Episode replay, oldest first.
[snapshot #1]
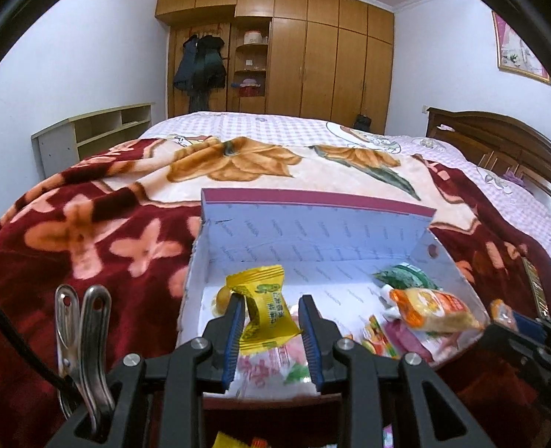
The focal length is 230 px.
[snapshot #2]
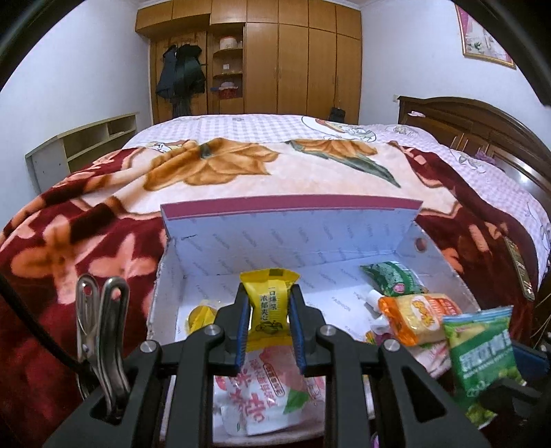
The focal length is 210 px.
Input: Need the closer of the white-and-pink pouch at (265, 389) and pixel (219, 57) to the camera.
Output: The white-and-pink pouch at (265, 389)
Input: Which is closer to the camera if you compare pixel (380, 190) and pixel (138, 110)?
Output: Pixel (380, 190)
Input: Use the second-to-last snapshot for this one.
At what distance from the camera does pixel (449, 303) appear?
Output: Around 0.148 m
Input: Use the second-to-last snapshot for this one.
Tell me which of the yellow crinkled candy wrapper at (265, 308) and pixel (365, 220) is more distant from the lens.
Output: Pixel (365, 220)
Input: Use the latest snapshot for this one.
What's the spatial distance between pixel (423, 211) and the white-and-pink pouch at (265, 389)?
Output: Around 0.448 m
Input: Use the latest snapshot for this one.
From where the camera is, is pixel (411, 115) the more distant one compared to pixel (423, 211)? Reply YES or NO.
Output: YES
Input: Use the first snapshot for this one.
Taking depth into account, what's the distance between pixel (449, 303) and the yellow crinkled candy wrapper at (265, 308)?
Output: Around 0.168 m
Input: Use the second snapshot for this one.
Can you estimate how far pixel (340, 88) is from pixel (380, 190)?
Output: Around 2.704 m
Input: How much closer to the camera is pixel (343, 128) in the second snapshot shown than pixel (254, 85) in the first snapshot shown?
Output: 1.729 m
